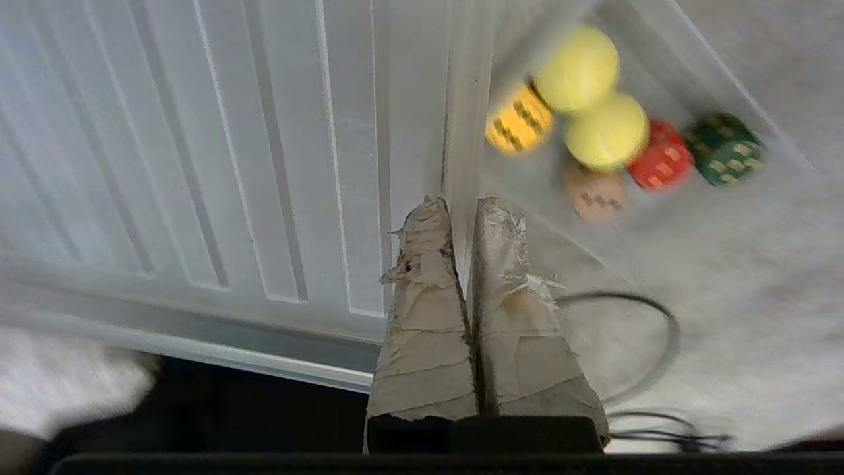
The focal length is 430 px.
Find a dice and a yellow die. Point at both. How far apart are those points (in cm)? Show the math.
Dice: pixel (661, 169), depth ≈ 36.4 cm
Yellow die: pixel (519, 124), depth ≈ 33.8 cm
Gap across the image ≈ 13.2 cm
Depth gap = 36.4 - 33.8 = 2.6 cm
Distance = √(gap across the image² + depth gap²) = √(13.2² + 2.6²) = 13.5 cm
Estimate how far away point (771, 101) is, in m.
0.38
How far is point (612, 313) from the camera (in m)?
0.56
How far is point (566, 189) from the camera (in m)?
0.42
